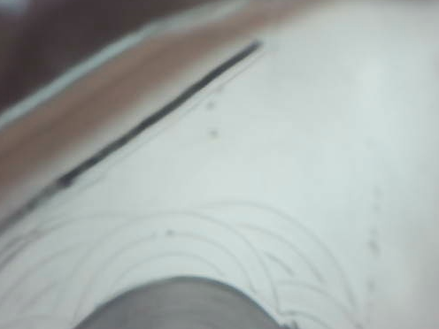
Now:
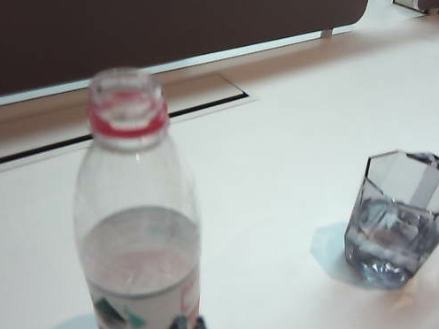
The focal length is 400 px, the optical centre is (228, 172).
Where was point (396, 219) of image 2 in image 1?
out of view
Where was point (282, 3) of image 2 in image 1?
out of view
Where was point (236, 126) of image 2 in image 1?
[260, 98]
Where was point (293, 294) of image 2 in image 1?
out of view
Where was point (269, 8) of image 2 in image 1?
out of view
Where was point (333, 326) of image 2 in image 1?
out of view
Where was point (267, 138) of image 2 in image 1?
[312, 104]
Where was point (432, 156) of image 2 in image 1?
out of view
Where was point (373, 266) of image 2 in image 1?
out of view
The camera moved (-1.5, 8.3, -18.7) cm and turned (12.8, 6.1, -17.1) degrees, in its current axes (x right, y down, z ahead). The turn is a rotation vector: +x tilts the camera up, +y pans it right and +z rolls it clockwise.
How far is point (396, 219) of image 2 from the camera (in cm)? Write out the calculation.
Same point in image 1: out of view, so can't triangulate
Depth ≈ 30.9 cm
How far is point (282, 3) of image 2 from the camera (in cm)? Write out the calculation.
Same point in image 1: out of view, so can't triangulate
Depth ≈ 72.6 cm
